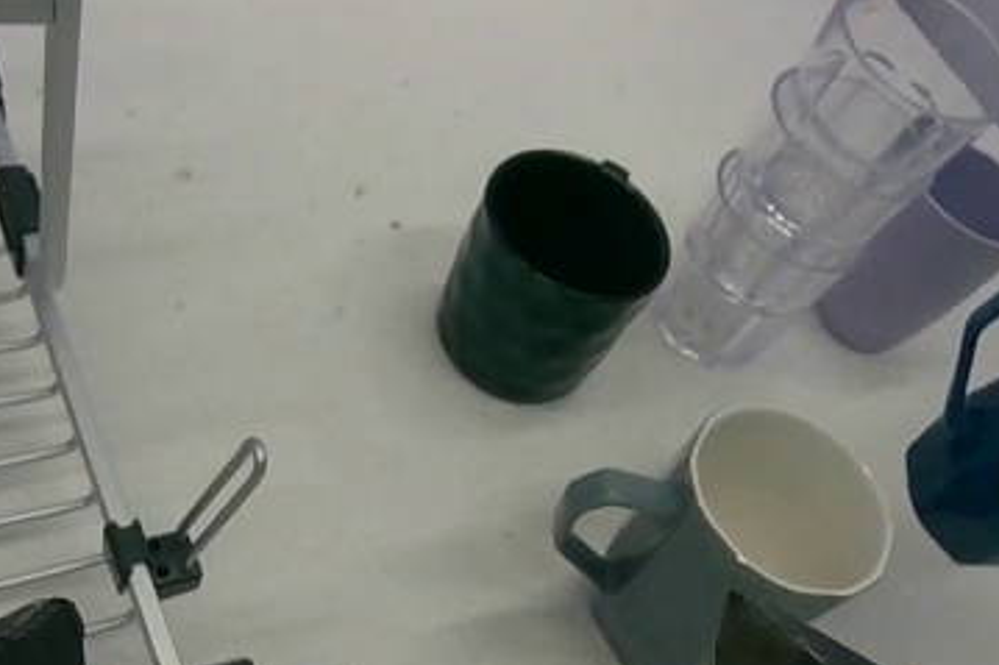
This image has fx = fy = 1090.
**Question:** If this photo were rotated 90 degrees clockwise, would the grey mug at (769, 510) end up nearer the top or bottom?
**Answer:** Bottom

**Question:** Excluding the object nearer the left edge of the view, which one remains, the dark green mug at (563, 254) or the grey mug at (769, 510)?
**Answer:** The grey mug

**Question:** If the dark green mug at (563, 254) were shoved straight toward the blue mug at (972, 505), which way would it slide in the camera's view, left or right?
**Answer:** Right

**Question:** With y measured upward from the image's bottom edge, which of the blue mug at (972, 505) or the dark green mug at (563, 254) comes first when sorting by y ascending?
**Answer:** The blue mug

